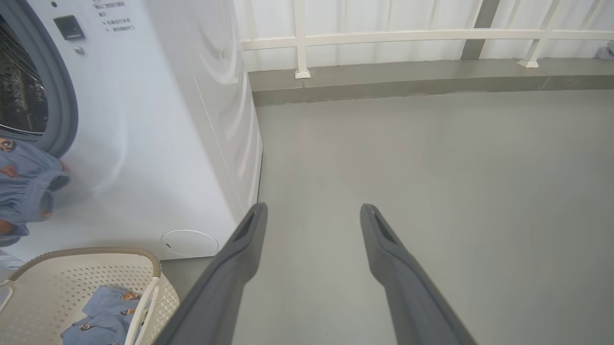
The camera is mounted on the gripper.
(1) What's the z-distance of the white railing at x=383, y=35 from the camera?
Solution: 36.4 inches.
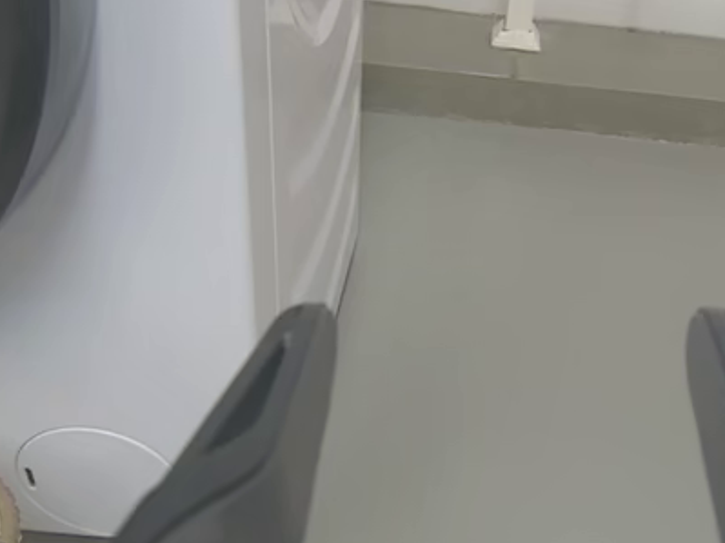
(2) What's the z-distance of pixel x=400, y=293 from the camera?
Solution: 33.6 inches.
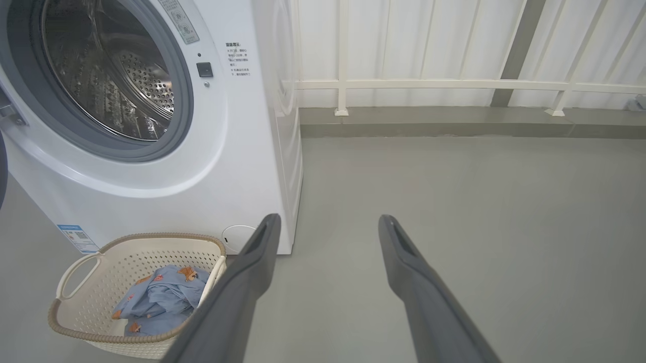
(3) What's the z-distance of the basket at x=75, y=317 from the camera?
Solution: 16.5 inches.
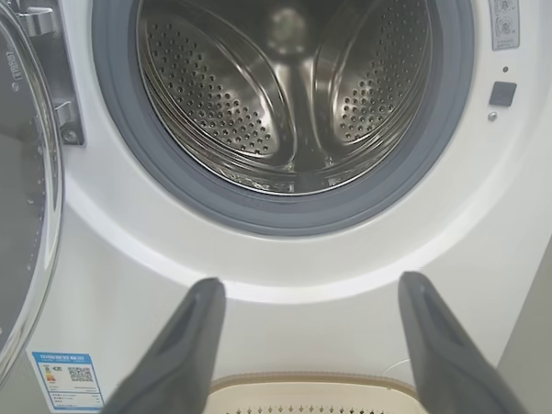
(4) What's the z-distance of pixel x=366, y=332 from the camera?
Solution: 19.7 inches.
